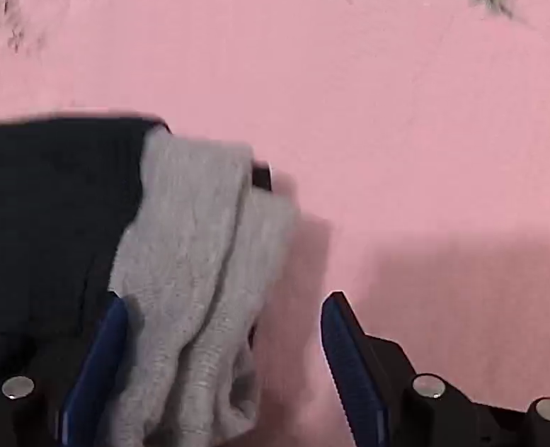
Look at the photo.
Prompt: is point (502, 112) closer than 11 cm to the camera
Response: no

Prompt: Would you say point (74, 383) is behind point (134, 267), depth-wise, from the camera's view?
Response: no

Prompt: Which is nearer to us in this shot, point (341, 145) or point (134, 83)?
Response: point (341, 145)

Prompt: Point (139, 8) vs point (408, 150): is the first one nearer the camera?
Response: no

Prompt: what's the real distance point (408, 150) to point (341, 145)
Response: around 3.2 cm

